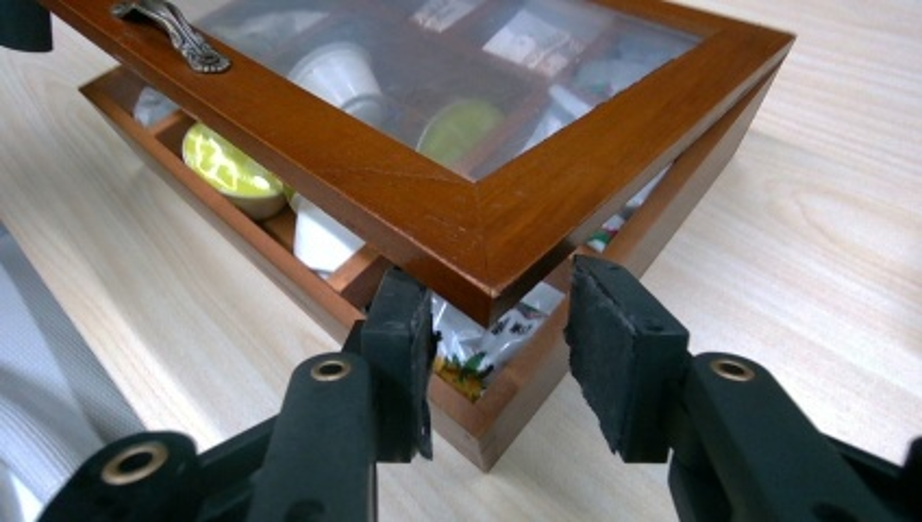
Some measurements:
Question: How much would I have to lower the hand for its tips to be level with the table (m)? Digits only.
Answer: 0.078

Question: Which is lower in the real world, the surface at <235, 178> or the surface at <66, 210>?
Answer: surface at <66, 210>

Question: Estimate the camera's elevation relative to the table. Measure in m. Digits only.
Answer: 0.175

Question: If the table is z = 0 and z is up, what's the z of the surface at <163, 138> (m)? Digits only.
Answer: 0.047

